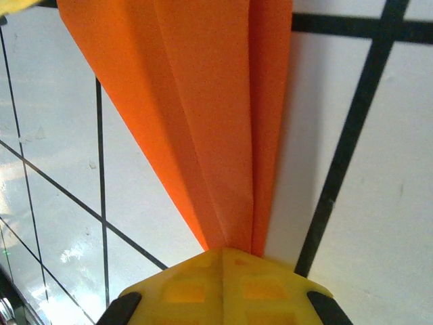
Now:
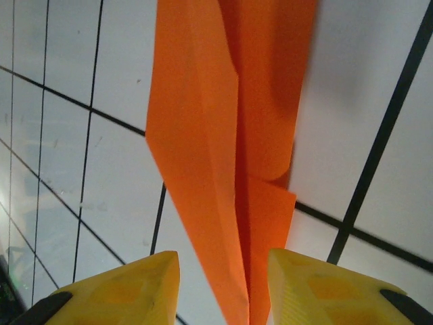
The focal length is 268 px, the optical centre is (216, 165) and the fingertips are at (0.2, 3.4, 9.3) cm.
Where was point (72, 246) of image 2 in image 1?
[24, 193]
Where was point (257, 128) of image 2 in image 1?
out of view
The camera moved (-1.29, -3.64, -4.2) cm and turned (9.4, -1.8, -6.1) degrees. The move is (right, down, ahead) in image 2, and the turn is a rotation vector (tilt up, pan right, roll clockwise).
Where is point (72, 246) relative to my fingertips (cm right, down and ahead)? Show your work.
Same point in image 1: (24, 193)
Lens distortion: small
With the camera's turn undone = (24, 193) rotated by (-9.4, 1.8, 6.1) degrees = (28, 217)
Disparity in x = 28 - 72 = -44 px
Pixels from centre = 28 - 216 = -188 px
Depth = (focal length · move right - pixels from centre · move ahead) / disparity = (268 · (-1.29) - (-188) · (-4.2)) / (-44) = (-345.72 - 789.6) / (-44) = -1135.32 / (-44) = 25.8 cm
Right of the camera ≈ -14.0 cm
Down from the camera ≈ 7.9 cm
Offset = (right, down, depth) - fingertips = (-14.0, 7.9, 25.8) - (0.2, 3.4, 9.3) = (-14.2, 4.5, 16.5) cm
Between the fingers? no
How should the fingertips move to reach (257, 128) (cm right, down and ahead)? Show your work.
Same point in image 1: out of view, so can't triangulate
Depth by eye ≈ 11.9 cm
Right of the camera = (x - centre x) · depth / focal length = (257 - 216) · 11.9 / 268 = 1.8 cm
Down from the camera = (y - centre y) · depth / focal length = (128 - 165) · 11.9 / 268 = -1.6 cm
Offset = (right, down, depth) - fingertips = (1.8, -1.6, 11.9) - (0.2, 3.4, 9.3) = (1.6, -5.0, 2.6) cm
Between the fingers? no
